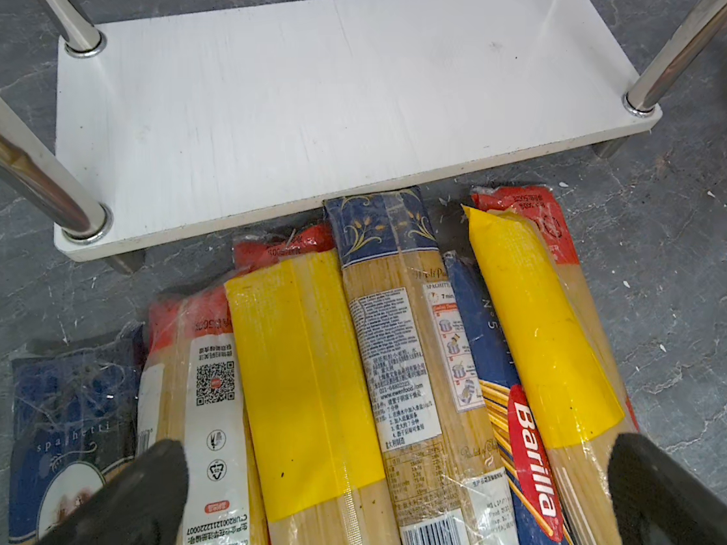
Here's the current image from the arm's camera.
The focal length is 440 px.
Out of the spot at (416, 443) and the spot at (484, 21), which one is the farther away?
The spot at (484, 21).
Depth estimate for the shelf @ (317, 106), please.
About 356mm.
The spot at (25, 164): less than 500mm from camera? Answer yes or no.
Yes.
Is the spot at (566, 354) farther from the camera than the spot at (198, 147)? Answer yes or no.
No.
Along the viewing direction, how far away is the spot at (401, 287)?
About 303mm.
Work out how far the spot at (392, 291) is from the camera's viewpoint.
About 300mm.
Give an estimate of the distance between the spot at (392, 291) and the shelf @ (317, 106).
About 162mm.
